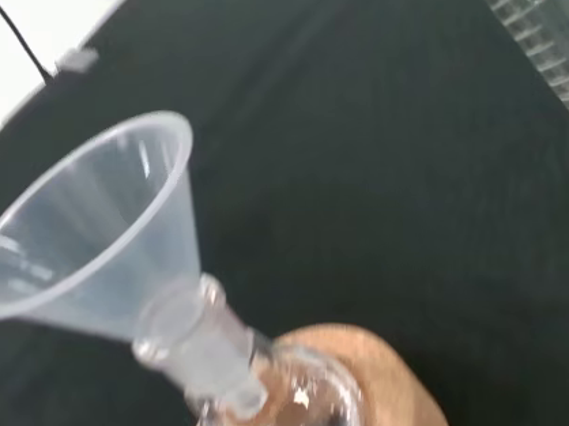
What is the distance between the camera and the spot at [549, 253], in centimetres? 28.3
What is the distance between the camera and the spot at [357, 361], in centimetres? 25.2
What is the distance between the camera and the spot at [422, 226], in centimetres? 32.4
